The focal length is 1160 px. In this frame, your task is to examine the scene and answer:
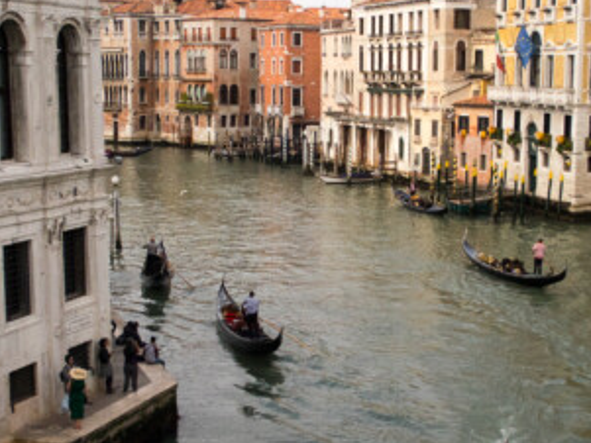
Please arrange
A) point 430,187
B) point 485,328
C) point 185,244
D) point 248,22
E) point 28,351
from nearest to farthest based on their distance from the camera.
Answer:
point 28,351, point 485,328, point 185,244, point 430,187, point 248,22

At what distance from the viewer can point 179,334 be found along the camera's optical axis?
25016 millimetres

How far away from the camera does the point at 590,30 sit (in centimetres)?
4227

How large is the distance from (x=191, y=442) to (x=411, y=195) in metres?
31.6

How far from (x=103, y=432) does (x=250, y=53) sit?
65222 mm

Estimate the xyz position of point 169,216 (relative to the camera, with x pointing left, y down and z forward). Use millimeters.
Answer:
(4758, -185, 44249)

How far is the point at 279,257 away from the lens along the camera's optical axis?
3500cm

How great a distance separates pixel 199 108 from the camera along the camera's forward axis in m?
77.9

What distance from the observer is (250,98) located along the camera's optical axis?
79437mm

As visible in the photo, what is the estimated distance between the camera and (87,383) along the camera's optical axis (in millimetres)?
16827

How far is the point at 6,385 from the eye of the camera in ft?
49.3

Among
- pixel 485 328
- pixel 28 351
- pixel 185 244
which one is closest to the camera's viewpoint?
pixel 28 351

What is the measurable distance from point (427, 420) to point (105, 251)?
600 centimetres

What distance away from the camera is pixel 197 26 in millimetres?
78864

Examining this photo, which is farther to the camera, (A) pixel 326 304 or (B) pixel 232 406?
(A) pixel 326 304

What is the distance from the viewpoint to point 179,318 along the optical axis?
2656 centimetres

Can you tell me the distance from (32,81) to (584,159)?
1206 inches

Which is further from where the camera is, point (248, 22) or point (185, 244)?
point (248, 22)

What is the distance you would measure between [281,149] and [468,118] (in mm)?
20608

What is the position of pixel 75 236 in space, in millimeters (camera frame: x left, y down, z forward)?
(3159, 213, 16820)

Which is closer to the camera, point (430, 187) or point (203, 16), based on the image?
point (430, 187)

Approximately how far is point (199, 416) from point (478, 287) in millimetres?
12635

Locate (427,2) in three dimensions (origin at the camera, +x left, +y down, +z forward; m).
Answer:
(-6.42, -10.67, 56.39)
